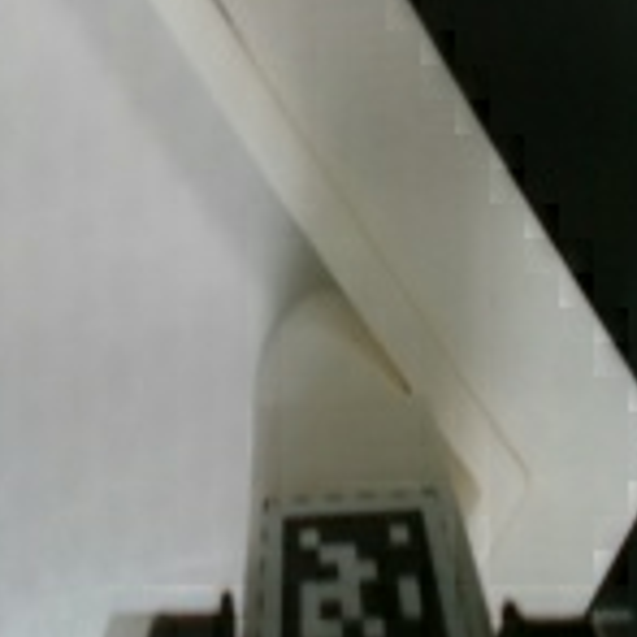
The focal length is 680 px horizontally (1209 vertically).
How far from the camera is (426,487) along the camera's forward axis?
9.4cm

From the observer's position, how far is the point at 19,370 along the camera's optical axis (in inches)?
5.73

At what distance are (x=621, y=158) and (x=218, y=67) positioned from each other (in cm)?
9.1

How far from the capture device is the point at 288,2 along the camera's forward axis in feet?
0.37

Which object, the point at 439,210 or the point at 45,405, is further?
the point at 45,405

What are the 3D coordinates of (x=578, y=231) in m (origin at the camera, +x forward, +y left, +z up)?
(0.152, -0.058, 0.011)

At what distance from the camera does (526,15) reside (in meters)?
0.14

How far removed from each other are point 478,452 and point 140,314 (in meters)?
0.07

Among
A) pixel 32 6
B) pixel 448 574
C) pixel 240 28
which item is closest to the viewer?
pixel 448 574

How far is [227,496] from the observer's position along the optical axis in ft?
0.51

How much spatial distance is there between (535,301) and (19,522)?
11.2 cm

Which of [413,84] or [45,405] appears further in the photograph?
[45,405]

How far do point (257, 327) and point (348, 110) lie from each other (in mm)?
43

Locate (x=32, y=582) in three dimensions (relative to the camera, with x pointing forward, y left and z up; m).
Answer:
(0.155, 0.064, -0.033)

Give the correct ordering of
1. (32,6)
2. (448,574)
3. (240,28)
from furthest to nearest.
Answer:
(32,6) > (240,28) > (448,574)

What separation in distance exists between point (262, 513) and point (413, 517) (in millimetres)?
20

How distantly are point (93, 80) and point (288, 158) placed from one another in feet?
0.15

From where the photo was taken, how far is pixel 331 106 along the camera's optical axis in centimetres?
11.5

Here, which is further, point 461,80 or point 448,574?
point 461,80

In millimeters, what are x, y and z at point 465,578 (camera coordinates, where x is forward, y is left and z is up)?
(83, -18, -18)

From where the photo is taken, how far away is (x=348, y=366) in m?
0.13

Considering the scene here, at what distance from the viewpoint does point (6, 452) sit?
0.15 metres

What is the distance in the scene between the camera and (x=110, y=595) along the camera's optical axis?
15.7 cm
